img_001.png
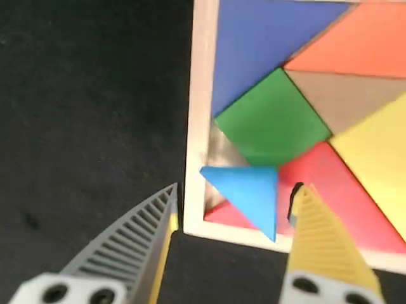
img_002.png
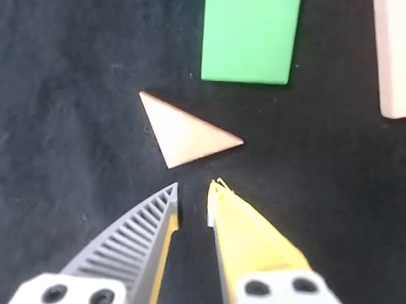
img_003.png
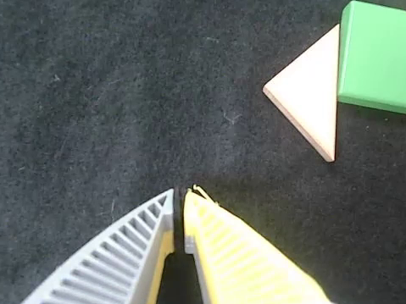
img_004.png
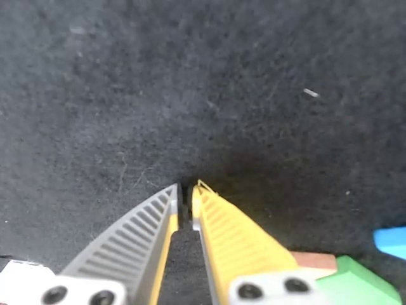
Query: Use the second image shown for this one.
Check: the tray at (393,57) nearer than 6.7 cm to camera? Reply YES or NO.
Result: NO
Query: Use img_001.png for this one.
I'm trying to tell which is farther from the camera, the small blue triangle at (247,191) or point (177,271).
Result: point (177,271)
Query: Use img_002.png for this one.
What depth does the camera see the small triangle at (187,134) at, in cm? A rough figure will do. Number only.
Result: 13
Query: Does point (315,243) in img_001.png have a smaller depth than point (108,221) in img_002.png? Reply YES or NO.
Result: YES
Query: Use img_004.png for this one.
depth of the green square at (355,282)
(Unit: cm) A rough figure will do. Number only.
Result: 11
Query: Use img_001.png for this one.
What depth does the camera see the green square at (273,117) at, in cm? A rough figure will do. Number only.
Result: 12
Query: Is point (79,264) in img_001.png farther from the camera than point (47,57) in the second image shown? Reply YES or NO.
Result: NO
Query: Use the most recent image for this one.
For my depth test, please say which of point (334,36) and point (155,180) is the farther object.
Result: point (155,180)
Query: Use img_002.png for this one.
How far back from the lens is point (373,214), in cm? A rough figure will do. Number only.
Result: 15
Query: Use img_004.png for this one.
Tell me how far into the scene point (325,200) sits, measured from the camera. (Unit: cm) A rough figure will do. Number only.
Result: 10
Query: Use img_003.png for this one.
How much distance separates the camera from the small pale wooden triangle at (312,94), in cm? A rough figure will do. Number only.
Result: 14
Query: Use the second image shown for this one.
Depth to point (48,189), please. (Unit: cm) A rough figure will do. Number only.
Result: 14
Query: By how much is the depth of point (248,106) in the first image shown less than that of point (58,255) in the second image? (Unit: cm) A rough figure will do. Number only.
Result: 3
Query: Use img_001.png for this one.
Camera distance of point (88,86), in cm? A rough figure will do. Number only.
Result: 14
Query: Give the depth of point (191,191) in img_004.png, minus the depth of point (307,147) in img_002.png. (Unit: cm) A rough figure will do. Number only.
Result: -3
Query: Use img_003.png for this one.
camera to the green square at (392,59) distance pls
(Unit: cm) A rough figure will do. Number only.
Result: 14
